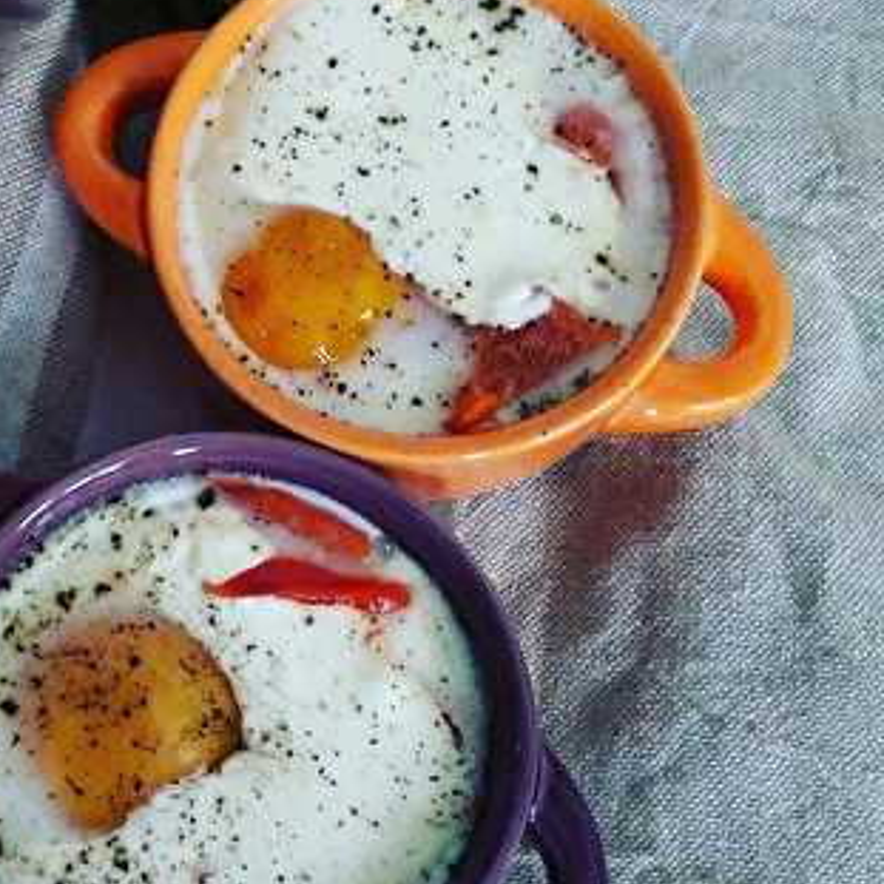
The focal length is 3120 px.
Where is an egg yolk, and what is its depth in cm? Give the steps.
Pixel: (129, 717)
Opposite edges: (46, 777), (211, 658)
Size in the image = √((211 - 46)² + (777 - 658)²) = 203 px
Real size ≈ 3.5 cm
Distance from the camera = focal length · real size / size in the image = 3120 · 3.5 / 203 = 53.8 cm
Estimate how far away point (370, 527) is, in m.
0.554
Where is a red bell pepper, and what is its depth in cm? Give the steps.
Pixel: (314, 586)
Opposite edges: (206, 584), (407, 595)
Size in the image = √((407 - 206)² + (595 - 584)²) = 201 px
Real size ≈ 3.5 cm
Distance from the camera = focal length · real size / size in the image = 3120 · 3.5 / 201 = 54.3 cm
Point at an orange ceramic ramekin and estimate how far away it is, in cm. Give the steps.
Pixel: (524, 442)
Opposite edges: (75, 89), (785, 356)
Size in the image = √((785 - 75)² + (356 - 89)²) = 759 px
Real size ≈ 14.3 cm
Distance from the camera = focal length · real size / size in the image = 3120 · 14.3 / 759 = 58.8 cm
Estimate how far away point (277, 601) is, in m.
0.542
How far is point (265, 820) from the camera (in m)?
0.528
